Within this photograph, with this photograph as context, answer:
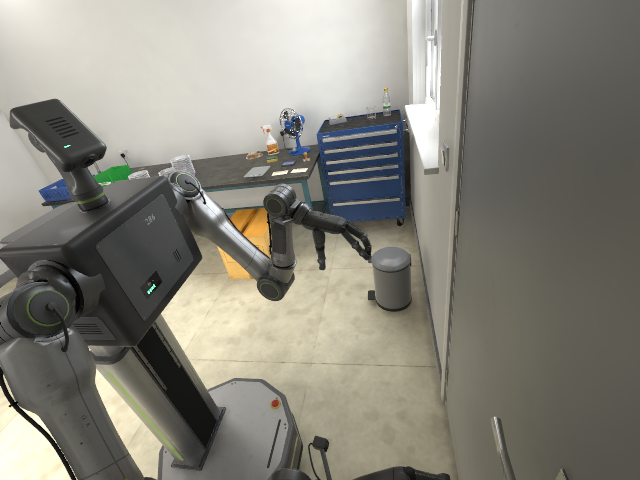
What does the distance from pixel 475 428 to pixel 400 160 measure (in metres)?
2.055

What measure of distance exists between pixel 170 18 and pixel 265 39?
0.835 metres

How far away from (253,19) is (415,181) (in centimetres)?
188.1

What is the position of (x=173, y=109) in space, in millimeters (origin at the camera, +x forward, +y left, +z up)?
(3153, 1445, 1287)

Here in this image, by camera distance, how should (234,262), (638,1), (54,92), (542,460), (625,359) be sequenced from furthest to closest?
1. (54,92)
2. (234,262)
3. (542,460)
4. (625,359)
5. (638,1)

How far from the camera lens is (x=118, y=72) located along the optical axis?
3036mm

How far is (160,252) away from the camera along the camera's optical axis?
2.781ft

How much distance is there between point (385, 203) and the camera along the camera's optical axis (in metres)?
2.835

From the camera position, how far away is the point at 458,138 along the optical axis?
0.891 m

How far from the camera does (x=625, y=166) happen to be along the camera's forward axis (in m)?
0.288

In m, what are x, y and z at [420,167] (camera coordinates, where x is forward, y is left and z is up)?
(2.114, -0.665, 0.479)

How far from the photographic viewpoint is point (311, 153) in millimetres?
2874

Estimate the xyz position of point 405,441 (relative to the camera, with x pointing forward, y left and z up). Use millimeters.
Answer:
(1474, -394, -929)

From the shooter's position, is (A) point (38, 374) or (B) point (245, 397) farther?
(B) point (245, 397)

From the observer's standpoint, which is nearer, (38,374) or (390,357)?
(38,374)

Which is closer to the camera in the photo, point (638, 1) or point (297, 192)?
point (638, 1)

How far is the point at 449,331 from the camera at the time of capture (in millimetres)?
1298

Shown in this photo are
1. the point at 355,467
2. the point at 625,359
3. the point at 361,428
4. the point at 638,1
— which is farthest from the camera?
the point at 361,428

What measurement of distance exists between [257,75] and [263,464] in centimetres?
287.0

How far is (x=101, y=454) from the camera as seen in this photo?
57.2 cm

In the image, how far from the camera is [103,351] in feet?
3.064

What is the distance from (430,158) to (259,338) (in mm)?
1544

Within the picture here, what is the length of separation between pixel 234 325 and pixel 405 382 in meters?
1.228
